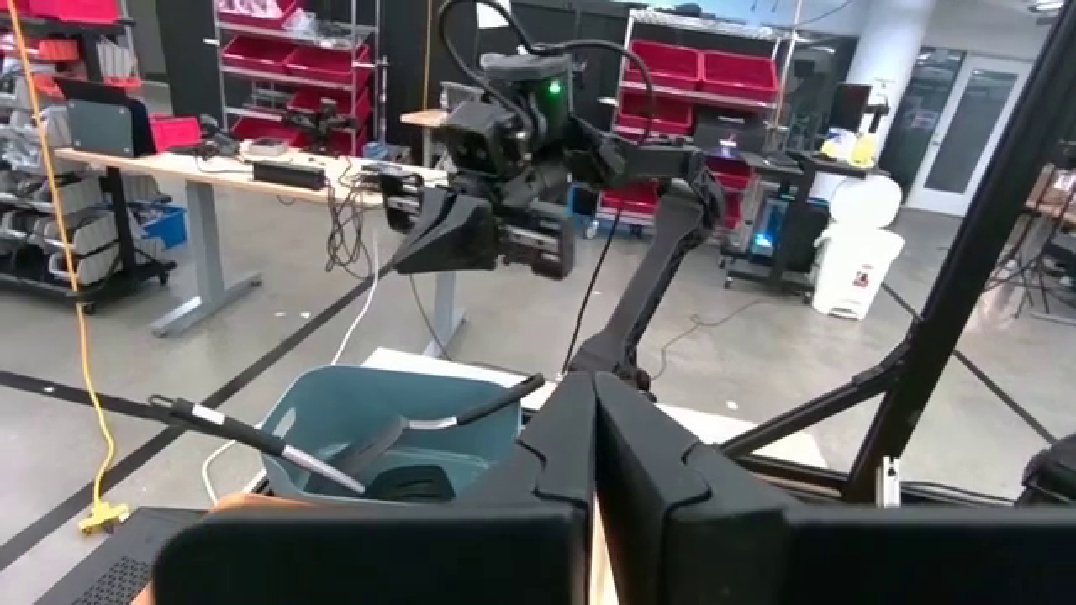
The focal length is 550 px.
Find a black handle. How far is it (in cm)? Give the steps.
Position in the image: (195, 414)
Endpoints: (170, 407), (285, 448)
Apparent span = √((285 - 170)² + (448 - 407)²) = 122 px
True span ≈ 11.0 cm
Depth = focal length × true span / apparent span = 550 × 11.0 / 122 = 49.6 cm
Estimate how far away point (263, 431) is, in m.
0.57
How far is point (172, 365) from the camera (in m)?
2.28
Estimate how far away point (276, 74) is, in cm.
451.3
